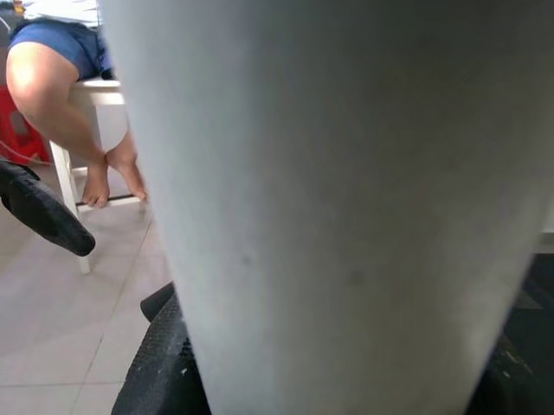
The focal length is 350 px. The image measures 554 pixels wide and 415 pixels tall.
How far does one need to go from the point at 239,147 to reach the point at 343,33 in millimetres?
20

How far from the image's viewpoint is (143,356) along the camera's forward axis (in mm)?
62

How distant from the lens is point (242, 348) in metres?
0.061

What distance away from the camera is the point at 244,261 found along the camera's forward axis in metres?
0.055

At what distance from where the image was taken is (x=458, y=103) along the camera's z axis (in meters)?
0.046

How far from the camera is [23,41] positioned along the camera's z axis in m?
0.951

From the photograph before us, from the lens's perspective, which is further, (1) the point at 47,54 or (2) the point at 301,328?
(1) the point at 47,54

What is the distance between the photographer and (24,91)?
93.8 cm

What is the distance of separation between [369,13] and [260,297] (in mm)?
43

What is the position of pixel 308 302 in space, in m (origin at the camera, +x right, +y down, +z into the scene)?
(0.005, 0.016, 0.056)

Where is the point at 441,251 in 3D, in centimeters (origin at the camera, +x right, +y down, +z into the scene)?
(2.4, 0.7, 5.2)

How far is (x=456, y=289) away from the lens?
0.055 m

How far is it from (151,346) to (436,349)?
0.050m

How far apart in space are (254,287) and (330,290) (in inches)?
0.47

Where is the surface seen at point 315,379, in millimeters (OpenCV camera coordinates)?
(7, 31, 62)

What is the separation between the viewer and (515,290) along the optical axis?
60 millimetres

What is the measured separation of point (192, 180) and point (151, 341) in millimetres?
33

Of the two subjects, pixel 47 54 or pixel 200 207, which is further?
pixel 47 54

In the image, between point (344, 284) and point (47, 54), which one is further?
point (47, 54)

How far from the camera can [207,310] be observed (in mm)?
60
